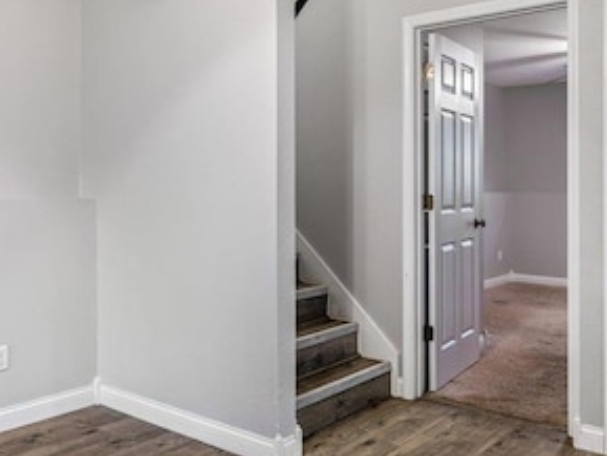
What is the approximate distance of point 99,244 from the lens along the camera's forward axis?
369 cm

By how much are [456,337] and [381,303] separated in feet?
2.18

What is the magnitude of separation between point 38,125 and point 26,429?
166cm

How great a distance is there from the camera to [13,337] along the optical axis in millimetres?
3363

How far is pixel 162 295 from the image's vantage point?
3.37 metres

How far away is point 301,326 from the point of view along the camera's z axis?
3850 millimetres

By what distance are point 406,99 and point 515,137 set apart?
17.5 ft

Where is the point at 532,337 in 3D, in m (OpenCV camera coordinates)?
(1.90, 0.90, 5.36)

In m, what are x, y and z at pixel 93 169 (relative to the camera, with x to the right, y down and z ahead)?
(-1.25, -0.35, 3.68)

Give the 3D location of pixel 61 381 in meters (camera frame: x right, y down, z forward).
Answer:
(-1.38, 0.87, 3.59)

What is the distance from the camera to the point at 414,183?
368 centimetres

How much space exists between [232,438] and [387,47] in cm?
235

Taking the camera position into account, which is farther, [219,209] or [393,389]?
[393,389]

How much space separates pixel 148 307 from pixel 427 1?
7.65ft

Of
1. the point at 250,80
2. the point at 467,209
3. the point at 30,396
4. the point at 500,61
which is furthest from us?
the point at 500,61

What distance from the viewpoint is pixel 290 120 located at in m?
2.91

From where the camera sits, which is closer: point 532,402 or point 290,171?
point 290,171

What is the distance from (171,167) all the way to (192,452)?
4.67ft

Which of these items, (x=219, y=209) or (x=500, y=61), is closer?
(x=219, y=209)

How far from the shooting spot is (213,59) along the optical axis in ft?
9.99

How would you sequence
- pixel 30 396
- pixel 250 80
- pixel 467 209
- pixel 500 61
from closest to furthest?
pixel 250 80 < pixel 30 396 < pixel 467 209 < pixel 500 61

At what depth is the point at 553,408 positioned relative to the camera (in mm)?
3627

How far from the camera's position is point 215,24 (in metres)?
3.02
